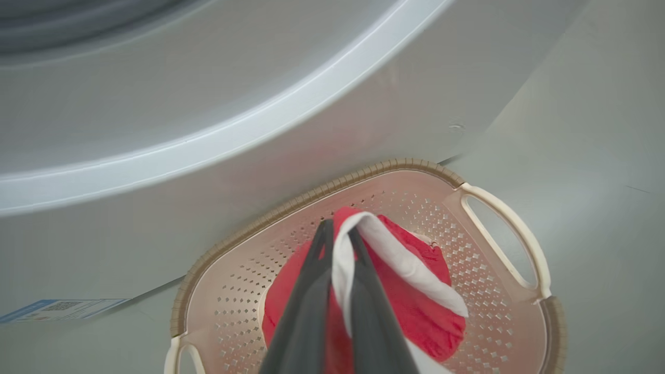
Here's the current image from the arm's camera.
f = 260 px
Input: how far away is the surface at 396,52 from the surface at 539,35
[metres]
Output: 0.092 metres
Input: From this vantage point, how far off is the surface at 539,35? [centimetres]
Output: 13.5 centimetres
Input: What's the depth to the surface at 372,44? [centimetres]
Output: 11.3 centimetres
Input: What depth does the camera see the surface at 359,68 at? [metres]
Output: 0.116 metres
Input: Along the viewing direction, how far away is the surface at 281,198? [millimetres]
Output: 192 millimetres
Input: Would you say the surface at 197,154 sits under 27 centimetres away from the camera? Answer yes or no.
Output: yes
